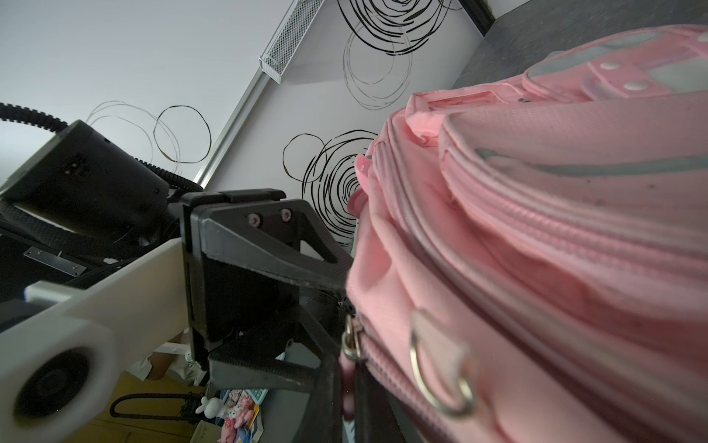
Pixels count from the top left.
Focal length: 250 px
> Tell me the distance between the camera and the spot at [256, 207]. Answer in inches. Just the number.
5
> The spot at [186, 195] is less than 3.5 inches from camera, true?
no
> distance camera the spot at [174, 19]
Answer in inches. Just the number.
20
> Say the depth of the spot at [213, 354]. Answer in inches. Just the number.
5
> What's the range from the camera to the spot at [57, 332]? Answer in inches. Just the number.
3
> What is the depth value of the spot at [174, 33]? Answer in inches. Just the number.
20
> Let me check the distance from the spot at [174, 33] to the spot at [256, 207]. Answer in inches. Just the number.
24
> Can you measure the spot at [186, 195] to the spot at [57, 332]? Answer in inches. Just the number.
3
